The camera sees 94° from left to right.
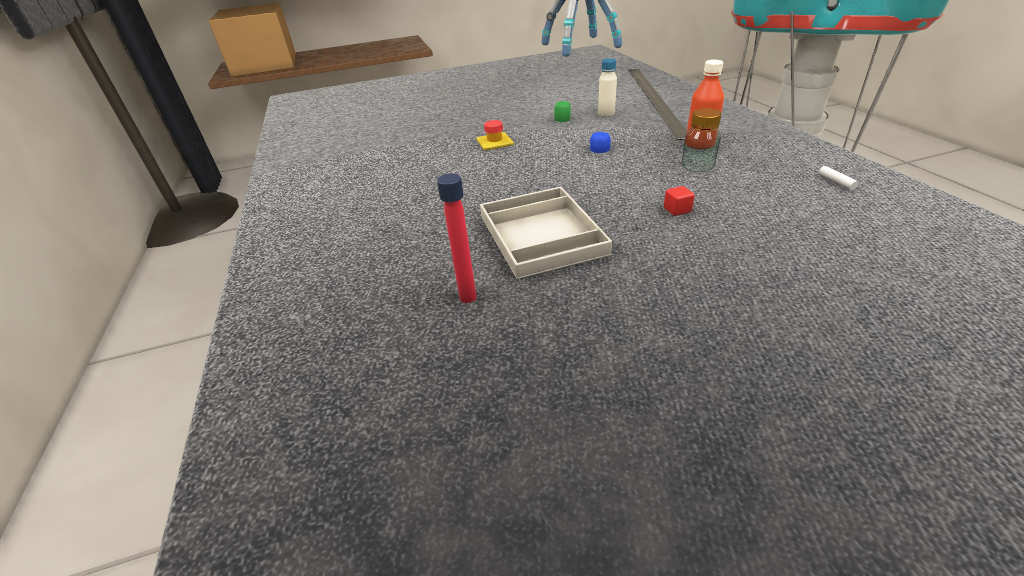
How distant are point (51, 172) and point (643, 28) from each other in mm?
3379

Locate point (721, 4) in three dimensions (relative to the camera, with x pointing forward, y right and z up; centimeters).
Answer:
(347.9, 150.6, 203.9)

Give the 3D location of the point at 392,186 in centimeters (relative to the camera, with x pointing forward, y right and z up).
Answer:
(89.6, -22.1, 18.8)

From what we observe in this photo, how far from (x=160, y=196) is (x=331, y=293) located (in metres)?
2.546

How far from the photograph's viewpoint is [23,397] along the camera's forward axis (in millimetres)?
1386

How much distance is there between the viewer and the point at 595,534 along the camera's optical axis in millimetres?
382

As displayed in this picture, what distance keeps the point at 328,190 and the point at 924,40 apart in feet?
10.649

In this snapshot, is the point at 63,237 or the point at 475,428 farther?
the point at 63,237

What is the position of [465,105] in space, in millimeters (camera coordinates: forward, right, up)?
(1234, -119, 465)

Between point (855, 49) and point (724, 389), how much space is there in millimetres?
3452

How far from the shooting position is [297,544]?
0.392 m

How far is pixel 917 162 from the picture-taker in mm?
2429

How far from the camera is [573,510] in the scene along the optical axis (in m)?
0.398

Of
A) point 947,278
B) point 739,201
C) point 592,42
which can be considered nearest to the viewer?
point 947,278

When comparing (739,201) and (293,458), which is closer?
(293,458)

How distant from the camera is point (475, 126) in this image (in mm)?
1111

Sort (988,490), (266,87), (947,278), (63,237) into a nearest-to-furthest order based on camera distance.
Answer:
(988,490)
(947,278)
(63,237)
(266,87)

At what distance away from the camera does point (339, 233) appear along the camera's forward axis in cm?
77.5

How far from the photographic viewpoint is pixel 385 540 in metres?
0.390

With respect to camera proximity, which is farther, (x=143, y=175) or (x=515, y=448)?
(x=143, y=175)

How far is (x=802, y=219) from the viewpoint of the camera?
0.715 m

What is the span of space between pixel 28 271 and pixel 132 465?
2.421ft

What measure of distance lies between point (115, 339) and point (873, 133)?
3782 millimetres
